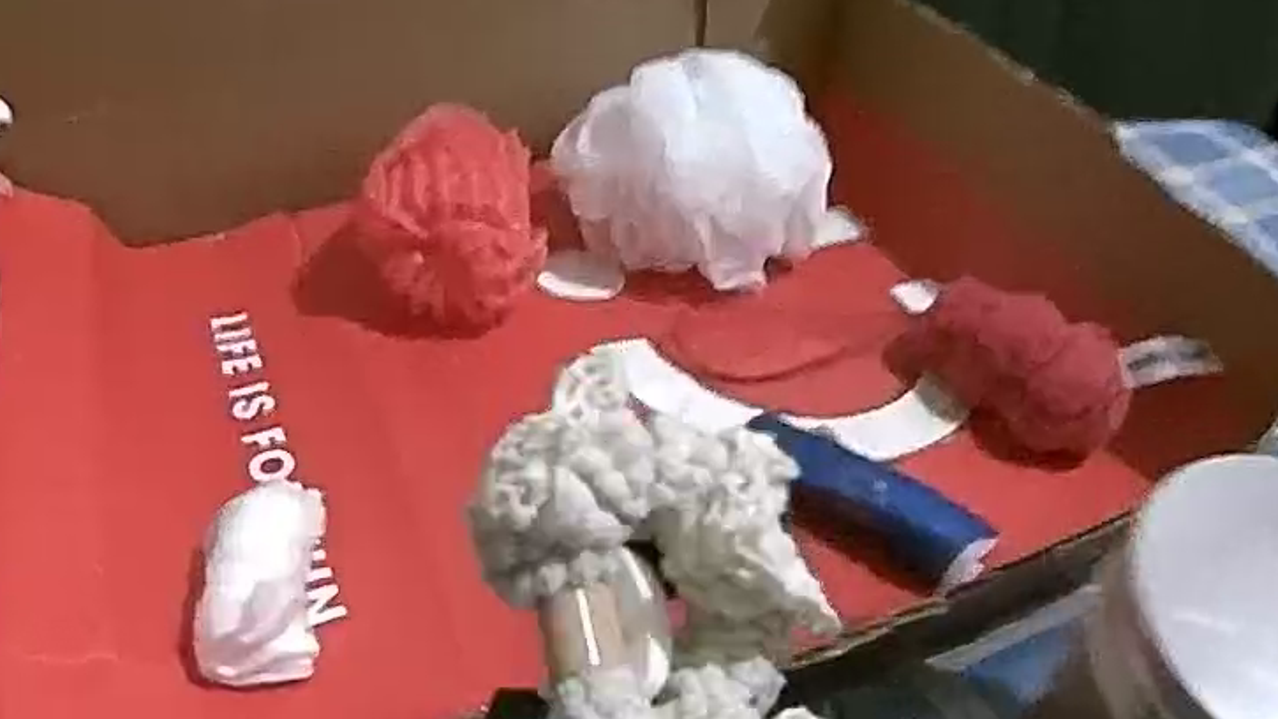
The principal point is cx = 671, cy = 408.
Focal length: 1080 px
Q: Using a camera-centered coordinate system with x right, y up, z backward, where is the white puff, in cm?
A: (0.4, 8.9, -33.6)
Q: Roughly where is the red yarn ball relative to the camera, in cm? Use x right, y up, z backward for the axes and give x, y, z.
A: (-7.0, 7.0, -31.4)
